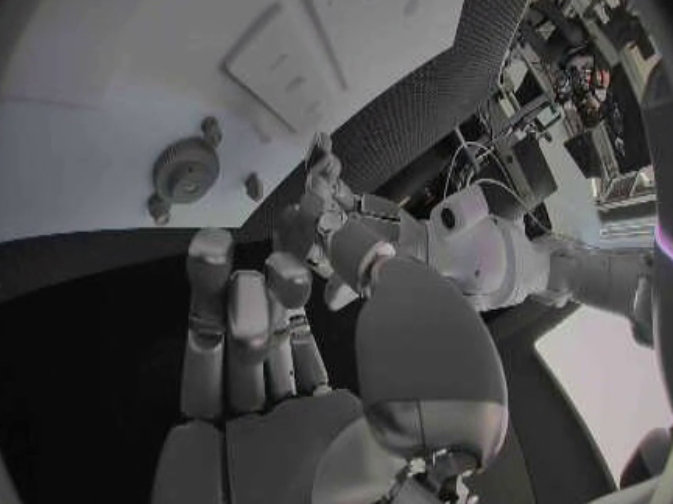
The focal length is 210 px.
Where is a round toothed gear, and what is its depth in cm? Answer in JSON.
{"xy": [189, 167], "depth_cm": 13.8}
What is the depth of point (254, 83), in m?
0.12
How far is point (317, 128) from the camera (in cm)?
22.7
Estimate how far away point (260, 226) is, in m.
0.39
